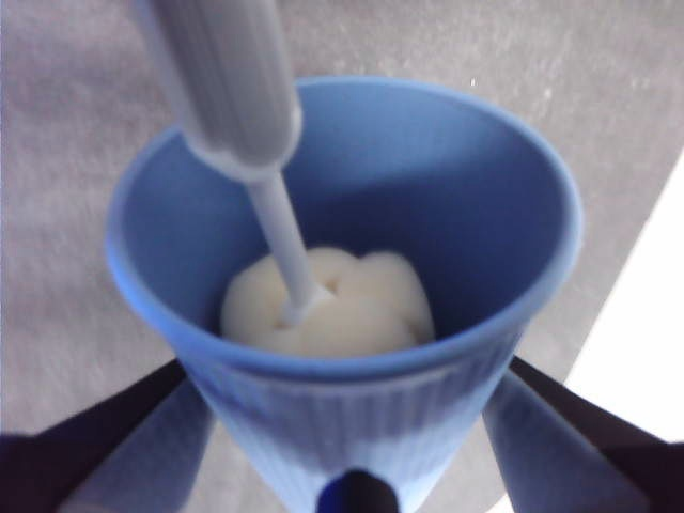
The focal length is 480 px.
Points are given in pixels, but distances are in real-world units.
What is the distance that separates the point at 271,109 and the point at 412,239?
0.05 metres

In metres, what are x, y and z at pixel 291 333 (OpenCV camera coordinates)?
(-0.014, 0.019, 0.113)

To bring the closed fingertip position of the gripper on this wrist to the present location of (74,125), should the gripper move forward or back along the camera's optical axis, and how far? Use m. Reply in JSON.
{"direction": "forward", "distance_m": 0.028}

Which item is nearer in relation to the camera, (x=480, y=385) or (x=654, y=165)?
(x=480, y=385)

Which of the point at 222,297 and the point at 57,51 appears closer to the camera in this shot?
the point at 222,297

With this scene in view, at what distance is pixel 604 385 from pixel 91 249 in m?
0.71

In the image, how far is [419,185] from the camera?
0.12m

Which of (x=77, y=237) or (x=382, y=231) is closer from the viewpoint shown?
(x=382, y=231)

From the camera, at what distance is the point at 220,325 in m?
0.12

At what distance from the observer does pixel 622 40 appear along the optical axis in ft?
1.24

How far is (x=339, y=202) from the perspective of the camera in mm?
128

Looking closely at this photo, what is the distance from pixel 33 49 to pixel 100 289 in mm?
91

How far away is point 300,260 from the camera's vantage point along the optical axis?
0.403ft

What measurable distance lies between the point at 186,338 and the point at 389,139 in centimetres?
7.2

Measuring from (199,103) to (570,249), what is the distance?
0.240 ft

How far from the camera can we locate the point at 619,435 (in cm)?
7.1

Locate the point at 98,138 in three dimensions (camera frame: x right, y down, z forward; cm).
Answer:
(-8.8, -4.1, 16.9)

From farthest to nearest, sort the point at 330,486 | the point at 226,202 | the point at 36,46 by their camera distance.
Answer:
1. the point at 36,46
2. the point at 226,202
3. the point at 330,486

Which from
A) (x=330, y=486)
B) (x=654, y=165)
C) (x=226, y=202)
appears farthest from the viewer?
(x=654, y=165)

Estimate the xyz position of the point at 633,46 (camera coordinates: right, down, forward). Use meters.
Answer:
(0.230, -0.170, 0.394)

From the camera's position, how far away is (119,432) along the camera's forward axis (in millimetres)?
69

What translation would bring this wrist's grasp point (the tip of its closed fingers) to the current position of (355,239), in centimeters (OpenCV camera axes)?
(0.1, -3.0, 0.2)

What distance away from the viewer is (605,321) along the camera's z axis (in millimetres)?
680

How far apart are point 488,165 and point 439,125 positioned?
0.048 ft

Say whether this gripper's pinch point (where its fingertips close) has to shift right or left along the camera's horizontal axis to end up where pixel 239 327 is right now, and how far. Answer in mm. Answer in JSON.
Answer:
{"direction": "left", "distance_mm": 26}

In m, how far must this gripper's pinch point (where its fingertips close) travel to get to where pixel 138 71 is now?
0.12

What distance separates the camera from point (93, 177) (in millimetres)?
174
